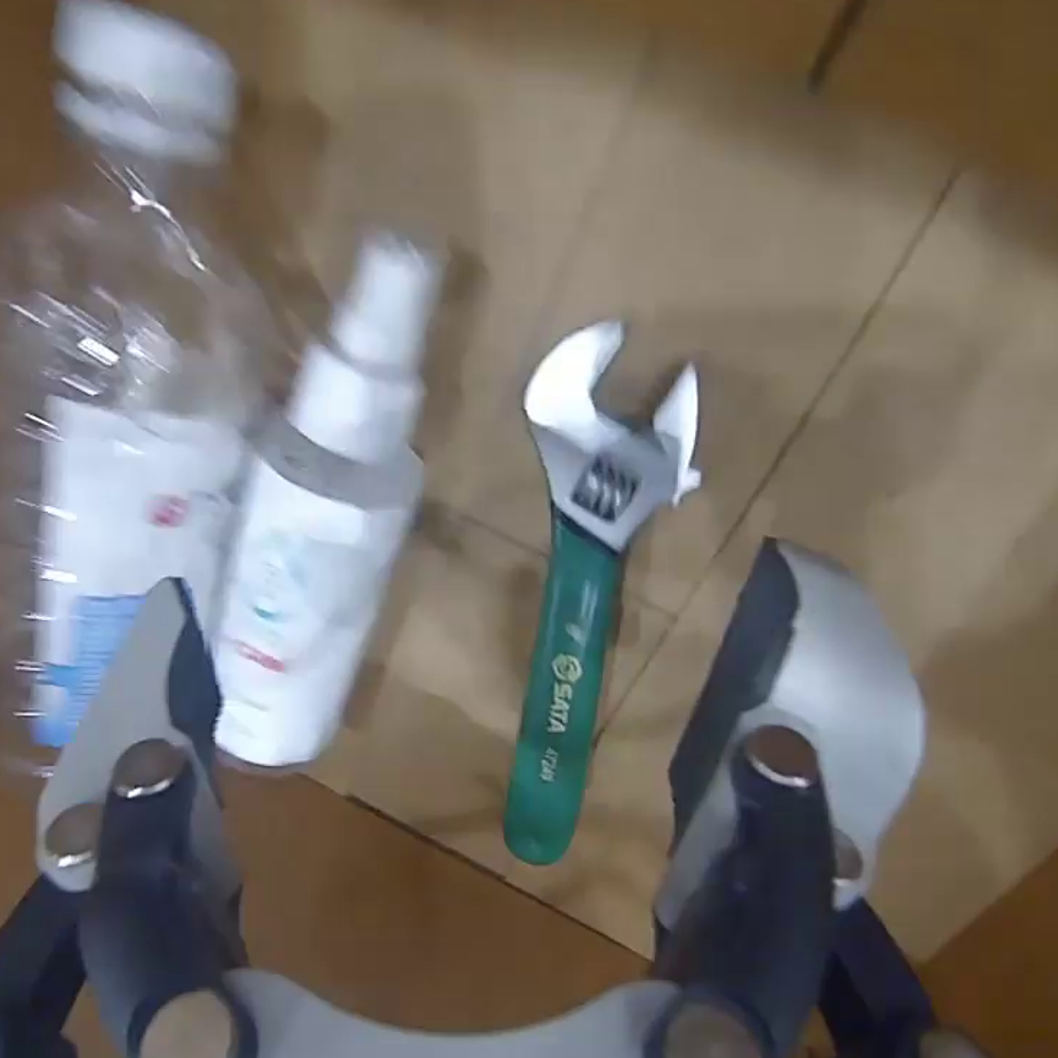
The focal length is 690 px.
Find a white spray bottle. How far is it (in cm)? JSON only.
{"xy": [336, 479], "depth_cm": 14.4}
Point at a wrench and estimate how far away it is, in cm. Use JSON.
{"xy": [612, 474], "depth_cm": 14.2}
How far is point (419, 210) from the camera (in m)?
0.15
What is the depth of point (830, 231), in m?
0.13
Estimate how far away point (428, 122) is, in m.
0.14
